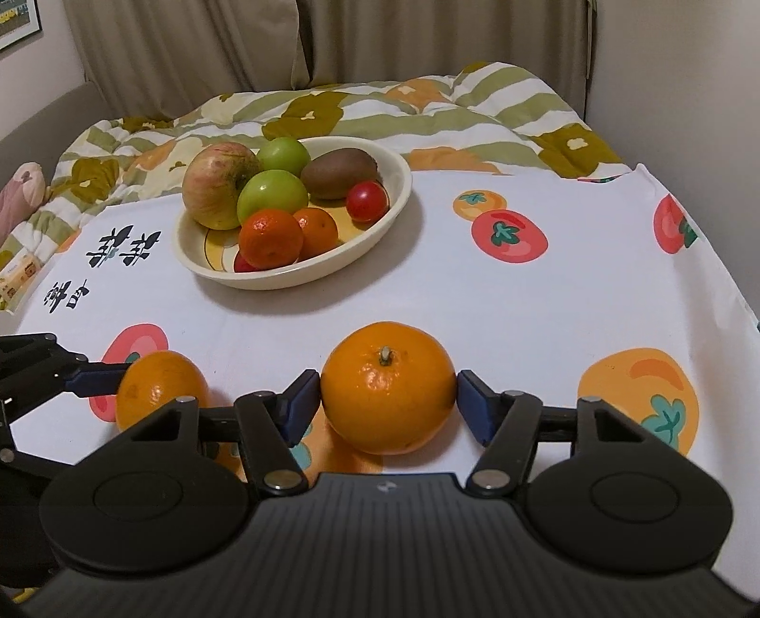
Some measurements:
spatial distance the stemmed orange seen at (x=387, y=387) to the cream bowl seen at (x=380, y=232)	13.4 cm.
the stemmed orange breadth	5.1 cm.
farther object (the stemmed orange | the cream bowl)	The cream bowl.
